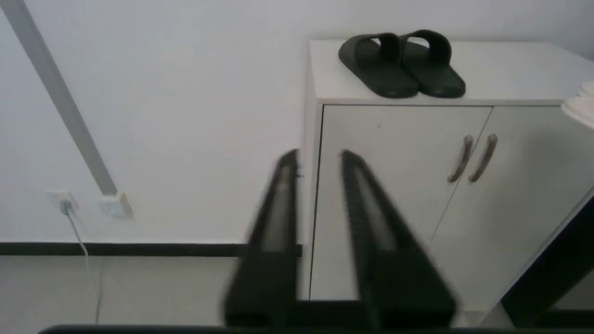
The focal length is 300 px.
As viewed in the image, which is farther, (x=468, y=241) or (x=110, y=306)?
(x=110, y=306)

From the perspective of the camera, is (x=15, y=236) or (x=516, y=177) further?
(x=15, y=236)

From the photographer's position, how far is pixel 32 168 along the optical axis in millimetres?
681

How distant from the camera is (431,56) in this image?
16.65 inches

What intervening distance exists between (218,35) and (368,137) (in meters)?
0.334

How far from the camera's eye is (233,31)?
0.517 metres

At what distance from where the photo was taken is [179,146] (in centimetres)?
65.6

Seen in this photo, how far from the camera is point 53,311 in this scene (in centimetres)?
77.0

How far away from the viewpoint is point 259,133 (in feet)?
2.112

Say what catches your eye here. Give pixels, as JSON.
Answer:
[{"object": "white cabinet", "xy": [390, 186]}]

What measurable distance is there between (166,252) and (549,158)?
35.52 inches

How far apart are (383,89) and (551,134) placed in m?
0.248

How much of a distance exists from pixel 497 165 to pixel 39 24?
2.501 feet

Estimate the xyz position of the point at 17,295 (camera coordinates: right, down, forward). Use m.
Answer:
(-0.741, 0.329, 0.792)

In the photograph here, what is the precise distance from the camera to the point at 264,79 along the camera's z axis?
22.53 inches

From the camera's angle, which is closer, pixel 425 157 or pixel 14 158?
pixel 425 157

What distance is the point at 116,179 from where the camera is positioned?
0.708 m

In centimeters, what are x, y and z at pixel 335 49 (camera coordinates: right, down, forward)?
(6.8, -20.3, 48.9)
